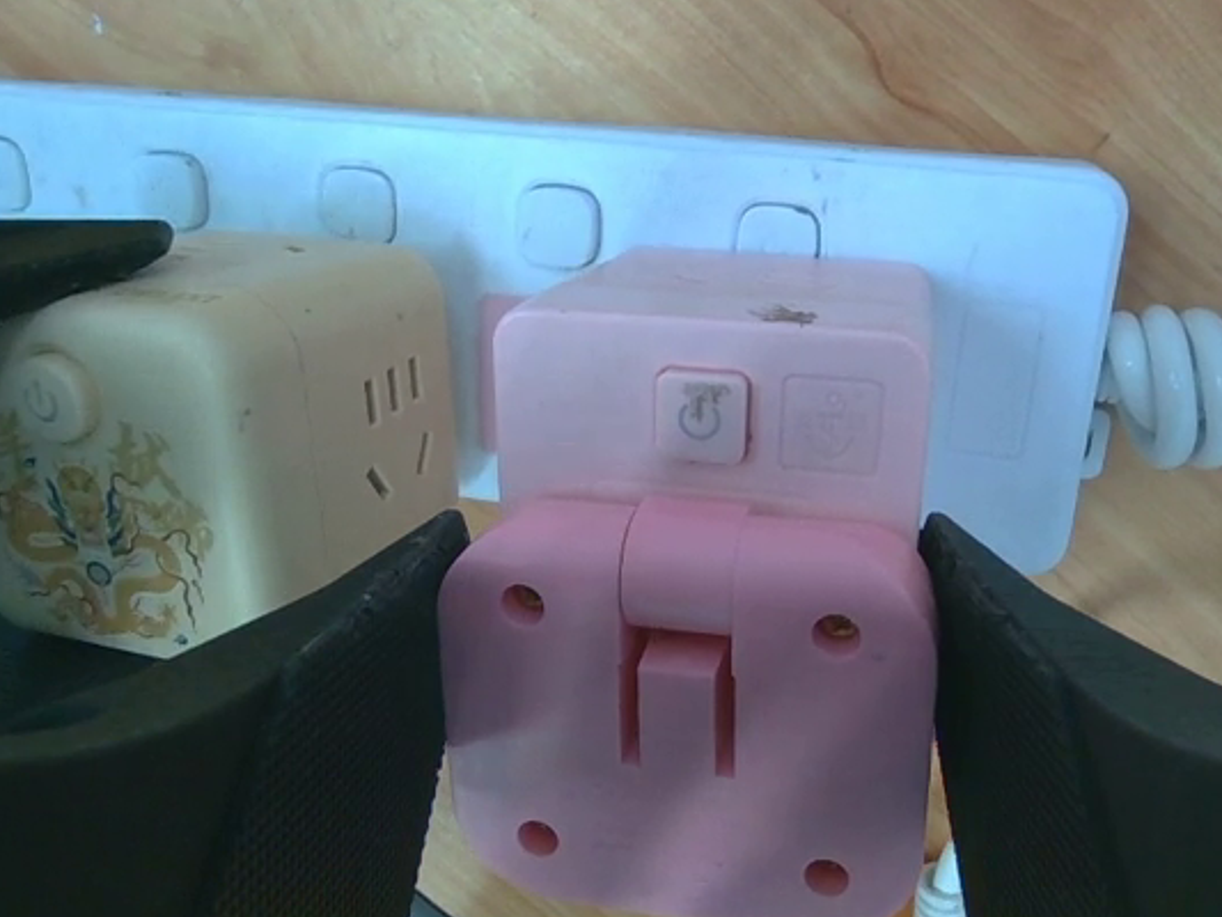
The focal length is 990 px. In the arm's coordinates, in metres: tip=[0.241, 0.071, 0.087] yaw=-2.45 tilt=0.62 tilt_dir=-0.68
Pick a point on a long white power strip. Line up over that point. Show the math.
Long white power strip: pixel (512, 198)
Going straight down, the gripper lands at: (696, 534)
Offset right in the picture ≈ -0.043 m
Offset up in the picture ≈ 0.046 m
Picture right, in the arm's axes = (cos(yaw), sin(yaw)) = (cos(-2.45), sin(-2.45)) = (-0.770, -0.638)
Picture up, in the arm's axes = (-sin(yaw), cos(yaw)) = (0.638, -0.770)
Move = offset right × picture right + offset up × picture up = -0.043 × (-0.770, -0.638) + 0.046 × (0.638, -0.770) = (0.062, -0.008) m
Goal = tip + move = (0.241, 0.071) + (0.062, -0.008) = (0.303, 0.063) m
Length of the move = √(0.062² + (-0.008)²) = 0.063 m
Already lined up (within 0.02 m)? 0.063 ≥ 0.02, so no
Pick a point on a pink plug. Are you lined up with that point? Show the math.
Pink plug: pixel (686, 604)
Going straight down, the gripper lands at: (696, 534)
Offset right in the picture ≈ 0.004 m
Offset up in the picture ≈ 0.003 m
Picture right, in the arm's axes = (cos(yaw), sin(yaw)) = (cos(-2.45), sin(-2.45)) = (-0.770, -0.638)
Picture up, in the arm's axes = (-sin(yaw), cos(yaw)) = (0.638, -0.770)
Move = offset right × picture right + offset up × picture up = 0.004 × (-0.770, -0.638) + 0.003 × (0.638, -0.770) = (-0.001, -0.005) m
Goal = tip + move = (0.241, 0.071) + (-0.001, -0.005) = (0.240, 0.066) m
Length of the move = √((-0.001)² + (-0.005)²) = 0.005 m
Lined up (within 0.02 m)? 0.005 < 0.02, so yes
